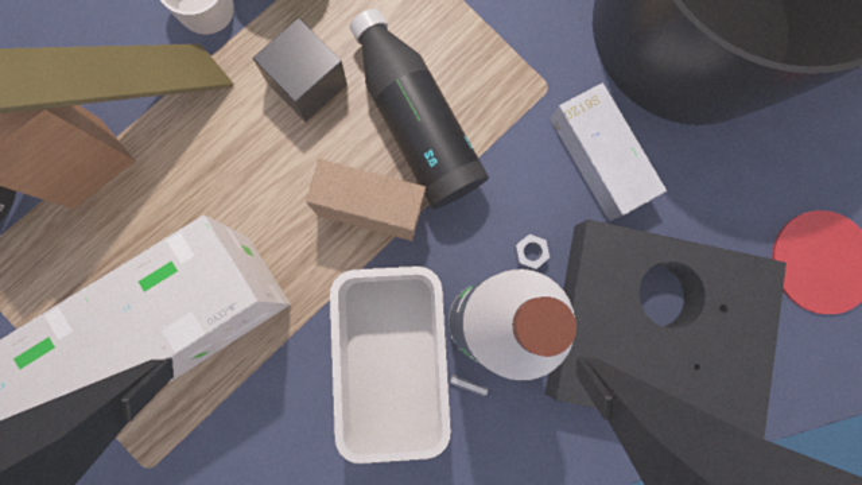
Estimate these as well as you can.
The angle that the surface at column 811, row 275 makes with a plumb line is 90 degrees.
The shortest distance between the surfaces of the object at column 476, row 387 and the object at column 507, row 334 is 1.8 centimeters.
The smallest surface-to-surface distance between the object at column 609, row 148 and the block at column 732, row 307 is 1.0 centimeters.
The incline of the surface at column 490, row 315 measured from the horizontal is 64 degrees.
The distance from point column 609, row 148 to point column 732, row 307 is 16.2 centimeters.
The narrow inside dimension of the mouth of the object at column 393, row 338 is 7.1 centimeters.
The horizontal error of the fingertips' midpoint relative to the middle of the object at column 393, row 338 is 2.2 centimeters.
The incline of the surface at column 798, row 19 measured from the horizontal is 82 degrees.
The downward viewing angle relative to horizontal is 82 degrees.
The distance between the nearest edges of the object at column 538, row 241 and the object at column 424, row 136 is 5.8 centimeters.
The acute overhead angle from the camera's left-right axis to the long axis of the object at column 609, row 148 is 61 degrees.
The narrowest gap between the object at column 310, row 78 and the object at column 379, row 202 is 5.3 centimeters.
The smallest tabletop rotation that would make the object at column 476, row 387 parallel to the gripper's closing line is 20 degrees.
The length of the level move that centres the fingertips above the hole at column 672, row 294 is 22.6 centimeters.
